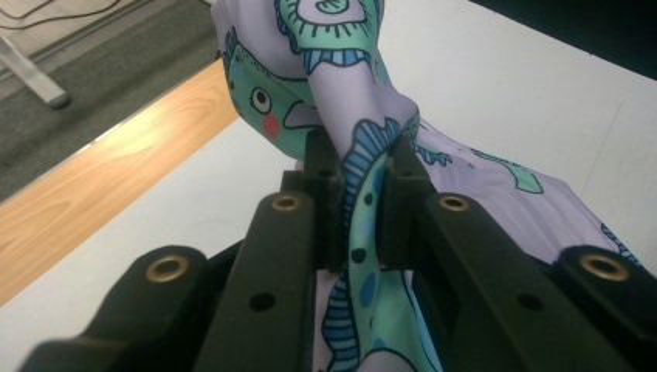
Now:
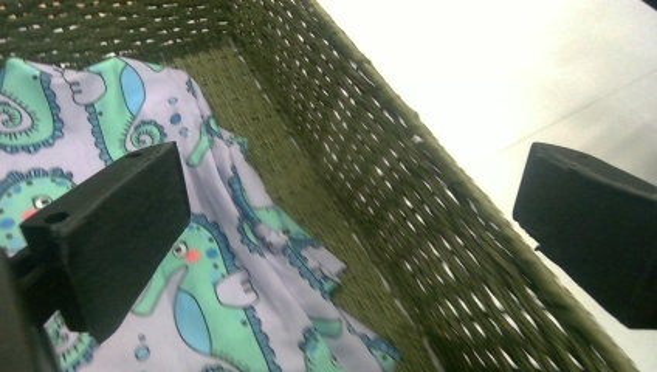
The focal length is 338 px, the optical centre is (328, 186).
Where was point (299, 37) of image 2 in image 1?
out of view
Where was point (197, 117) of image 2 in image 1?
out of view
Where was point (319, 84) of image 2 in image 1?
out of view
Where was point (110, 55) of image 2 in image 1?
out of view
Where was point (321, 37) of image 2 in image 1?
out of view
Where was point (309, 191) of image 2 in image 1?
out of view
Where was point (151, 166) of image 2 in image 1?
on the gripper
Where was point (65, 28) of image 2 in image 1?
out of view
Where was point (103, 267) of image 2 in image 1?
on the gripper
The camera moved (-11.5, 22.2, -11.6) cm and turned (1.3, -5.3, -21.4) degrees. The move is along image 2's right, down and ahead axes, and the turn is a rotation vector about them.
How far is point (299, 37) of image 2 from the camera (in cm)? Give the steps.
Same point in image 1: out of view, so can't triangulate
Estimated depth ≈ 21.1 cm
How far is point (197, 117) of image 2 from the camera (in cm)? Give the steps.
Same point in image 1: out of view, so can't triangulate
Estimated depth ≈ 23.8 cm
